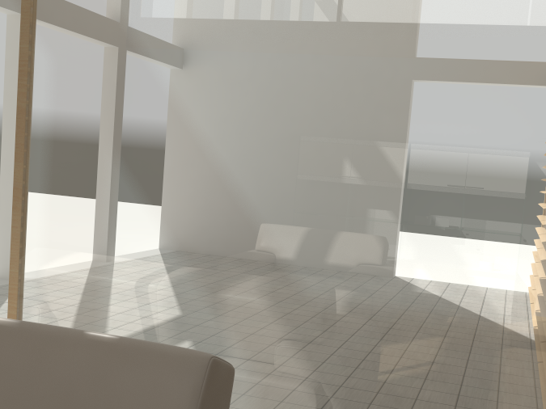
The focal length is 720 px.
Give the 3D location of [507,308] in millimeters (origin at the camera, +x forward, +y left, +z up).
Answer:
(2587, -859, -380)

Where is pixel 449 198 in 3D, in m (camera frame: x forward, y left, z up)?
(2.65, -0.65, 0.02)

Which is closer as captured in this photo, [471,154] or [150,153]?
[471,154]

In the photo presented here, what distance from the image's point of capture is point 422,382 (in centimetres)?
269

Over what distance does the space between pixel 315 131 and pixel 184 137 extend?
560mm

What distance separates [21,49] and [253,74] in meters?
1.10

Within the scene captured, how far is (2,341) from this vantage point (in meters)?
2.30

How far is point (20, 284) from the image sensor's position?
327 cm

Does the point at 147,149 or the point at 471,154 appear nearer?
the point at 471,154

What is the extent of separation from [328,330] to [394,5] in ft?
4.16

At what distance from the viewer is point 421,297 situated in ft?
8.82

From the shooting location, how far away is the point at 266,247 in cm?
288

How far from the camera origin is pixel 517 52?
2557 mm

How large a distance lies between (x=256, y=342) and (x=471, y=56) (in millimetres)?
1387

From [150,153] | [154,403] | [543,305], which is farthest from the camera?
[150,153]

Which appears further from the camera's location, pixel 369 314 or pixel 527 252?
pixel 369 314

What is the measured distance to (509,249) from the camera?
2.58 meters

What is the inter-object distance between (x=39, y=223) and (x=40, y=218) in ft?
0.08

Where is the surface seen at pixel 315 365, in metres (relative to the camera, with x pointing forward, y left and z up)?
(2.83, -0.17, -0.64)

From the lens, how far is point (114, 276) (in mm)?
3110

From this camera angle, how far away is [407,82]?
8.81ft

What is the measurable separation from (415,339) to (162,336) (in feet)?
3.51

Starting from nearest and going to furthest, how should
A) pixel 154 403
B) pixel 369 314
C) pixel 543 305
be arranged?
pixel 154 403
pixel 543 305
pixel 369 314
